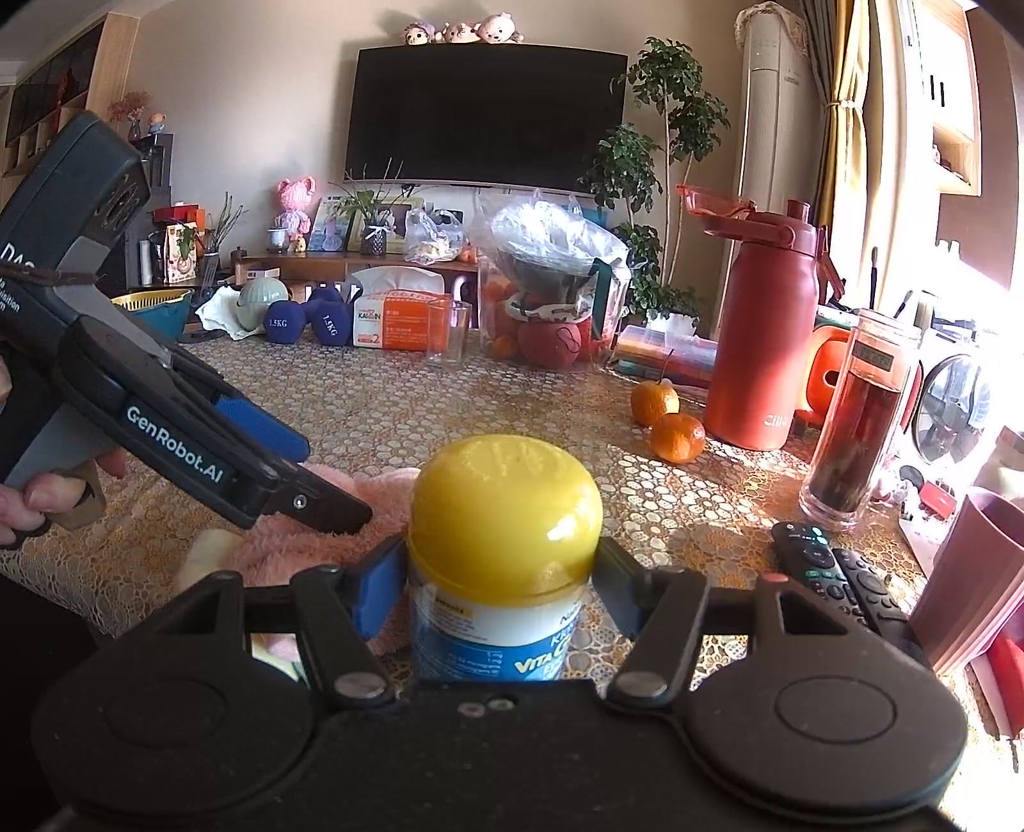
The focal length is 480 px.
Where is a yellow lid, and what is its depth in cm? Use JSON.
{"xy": [506, 518], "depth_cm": 11.1}
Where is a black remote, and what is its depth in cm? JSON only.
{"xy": [883, 614], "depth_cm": 20.3}
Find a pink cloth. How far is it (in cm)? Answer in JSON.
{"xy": [279, 547], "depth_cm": 17.1}
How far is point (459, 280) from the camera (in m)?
1.755
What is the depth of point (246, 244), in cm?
210.6
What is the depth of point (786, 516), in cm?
33.5
